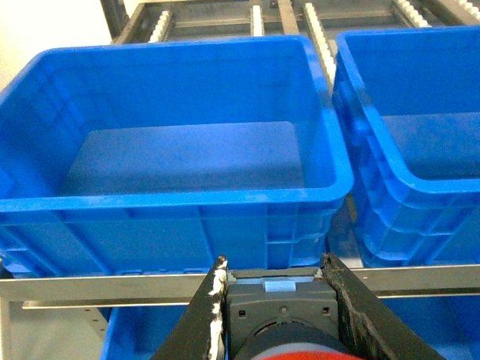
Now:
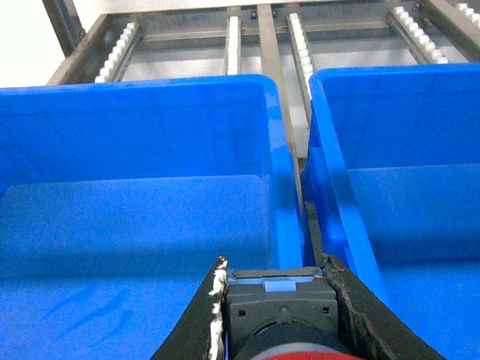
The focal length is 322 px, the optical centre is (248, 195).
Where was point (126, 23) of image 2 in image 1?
[161, 11]
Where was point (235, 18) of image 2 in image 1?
[257, 7]
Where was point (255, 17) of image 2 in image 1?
[275, 6]
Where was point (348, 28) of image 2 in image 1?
[356, 17]
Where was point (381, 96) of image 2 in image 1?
[388, 53]
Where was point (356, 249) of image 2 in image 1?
[375, 128]
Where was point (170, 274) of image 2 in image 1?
[228, 187]
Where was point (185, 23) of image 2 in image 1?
[213, 11]
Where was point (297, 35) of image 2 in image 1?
[313, 20]
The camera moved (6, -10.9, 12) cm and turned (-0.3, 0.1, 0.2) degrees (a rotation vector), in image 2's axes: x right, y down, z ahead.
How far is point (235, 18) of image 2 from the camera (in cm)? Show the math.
Same point in image 1: (257, 7)
Lens distortion: small
Corrected for the turn = (257, 7) rotated by (0.3, -0.1, -0.2) degrees = (256, 5)
Shift in x = 256 - 235 = 21 px
Pixels from centre = 256 - 248 = 8 px
Depth = (focal length × move right - pixels from centre × move ahead) / shift = (322 × 6 - 8 × 12) / 21 = (1932 - 96) / 21 = 1836 / 21 = 87.4 cm
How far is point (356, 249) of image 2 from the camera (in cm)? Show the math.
Same point in image 1: (375, 128)
Lens distortion: small
Corrected for the turn = (375, 128) rotated by (0.3, -0.1, -0.2) degrees = (374, 126)
Shift in y = 126 - 249 = -123 px
Pixels from centre = 126 - 195 = -69 px
Depth = (focal length × move down - pixels from centre × move ahead) / shift = (322 × (-10.9) - (-69) × 12) / (-123) = (-3509.8 - (-828)) / (-123) = -2681.8 / (-123) = 21.8 cm
